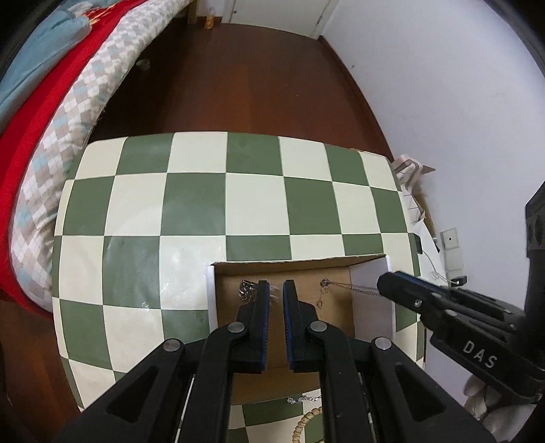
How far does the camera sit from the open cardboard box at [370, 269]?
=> 216 mm
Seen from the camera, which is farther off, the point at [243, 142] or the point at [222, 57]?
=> the point at [222, 57]
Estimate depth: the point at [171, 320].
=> 182 mm
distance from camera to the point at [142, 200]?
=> 204 mm
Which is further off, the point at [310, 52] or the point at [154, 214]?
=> the point at [310, 52]
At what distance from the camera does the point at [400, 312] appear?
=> 263 mm
